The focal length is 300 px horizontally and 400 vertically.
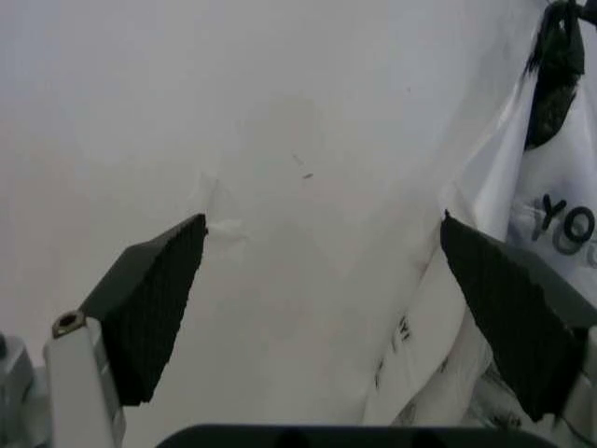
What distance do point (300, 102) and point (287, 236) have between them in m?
0.13

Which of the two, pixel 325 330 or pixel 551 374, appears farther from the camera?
pixel 325 330

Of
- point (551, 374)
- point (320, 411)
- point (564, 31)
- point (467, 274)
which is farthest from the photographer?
point (320, 411)

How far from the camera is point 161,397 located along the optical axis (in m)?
0.42

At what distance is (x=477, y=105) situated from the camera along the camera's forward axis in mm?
395

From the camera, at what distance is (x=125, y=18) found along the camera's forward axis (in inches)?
13.14

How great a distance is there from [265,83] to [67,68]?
222 millimetres

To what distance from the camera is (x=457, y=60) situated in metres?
0.38

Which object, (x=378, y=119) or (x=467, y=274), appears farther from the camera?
(x=378, y=119)

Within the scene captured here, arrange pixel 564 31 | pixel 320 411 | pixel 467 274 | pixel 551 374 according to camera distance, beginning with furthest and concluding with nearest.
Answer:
pixel 320 411, pixel 564 31, pixel 467 274, pixel 551 374

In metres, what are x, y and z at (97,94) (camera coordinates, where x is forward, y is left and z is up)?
(0.345, 0.231, 0.113)

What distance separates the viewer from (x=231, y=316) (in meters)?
0.41

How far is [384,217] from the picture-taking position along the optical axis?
0.41 metres

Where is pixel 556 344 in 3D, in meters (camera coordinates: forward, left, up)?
(0.076, -0.065, -0.022)

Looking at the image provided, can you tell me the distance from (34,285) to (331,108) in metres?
0.41

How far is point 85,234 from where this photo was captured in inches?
14.71

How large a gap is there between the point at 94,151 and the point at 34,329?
0.20 m

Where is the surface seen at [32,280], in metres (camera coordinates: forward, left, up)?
(0.377, 0.334, -0.052)

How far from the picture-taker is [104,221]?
37.3cm

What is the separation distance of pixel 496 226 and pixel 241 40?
31.0cm

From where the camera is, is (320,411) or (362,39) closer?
(362,39)

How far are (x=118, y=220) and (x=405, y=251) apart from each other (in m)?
0.38

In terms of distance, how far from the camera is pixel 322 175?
1.286 ft
